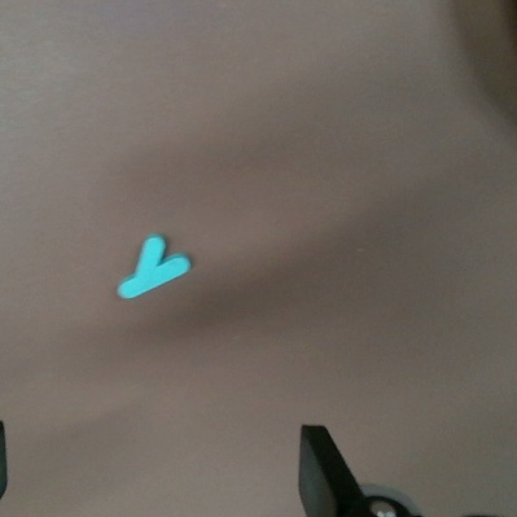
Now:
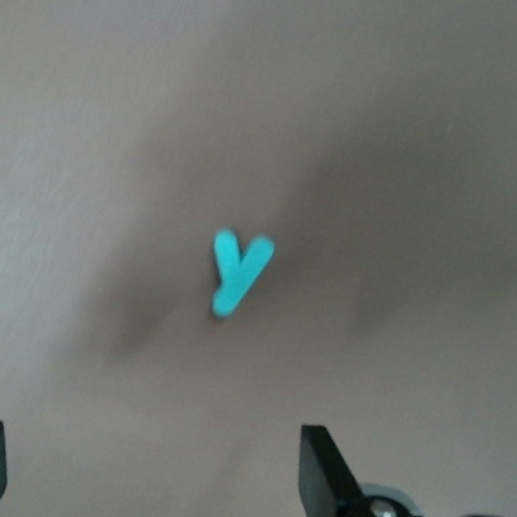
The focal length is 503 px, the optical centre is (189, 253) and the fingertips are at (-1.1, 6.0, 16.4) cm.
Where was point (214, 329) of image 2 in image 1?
[111, 304]
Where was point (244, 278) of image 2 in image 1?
[155, 278]
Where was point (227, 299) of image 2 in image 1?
[133, 287]
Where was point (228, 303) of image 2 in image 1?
[132, 290]
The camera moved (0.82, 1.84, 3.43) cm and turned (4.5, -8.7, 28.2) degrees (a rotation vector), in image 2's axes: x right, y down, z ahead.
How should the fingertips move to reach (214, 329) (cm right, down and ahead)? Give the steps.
Match in image 1: (111, 304)
Lens distortion: small
Corrected for the turn = (111, 304) rotated by (-4.5, 8.7, -28.2) degrees = (228, 355)
Disparity in y = 355 - 329 = 26 px
Pixels from centre = 355 - 253 = 102 px
Depth = (focal length * move down - pixels from centre * move ahead) / disparity = (503 * 1.84 - 102 * 3.43) / 26 = (925.52 - 349.86) / 26 = 575.66 / 26 = 22.1 cm
Right of the camera = (x - centre x) * depth / focal length = (214 - 189) * 22.1 / 503 = 1.1 cm
Down from the camera = (y - centre y) * depth / focal length = (329 - 253) * 22.1 / 503 = 3.3 cm
From the fingertips = (right, down, depth) - fingertips = (1.1, 3.3, 22.1) - (-1.1, 6.0, 16.4) = (2.2, -2.7, 5.7) cm
Would closing now pinch that exact spot? no
